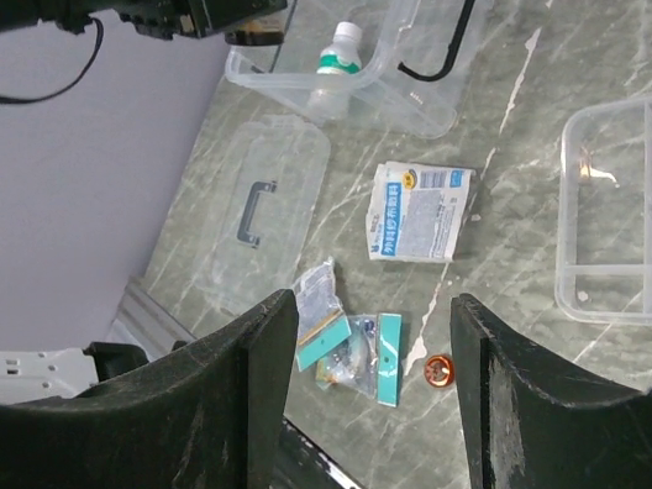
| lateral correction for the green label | left |
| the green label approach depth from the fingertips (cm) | 39.6 |
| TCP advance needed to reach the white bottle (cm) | 30.2 |
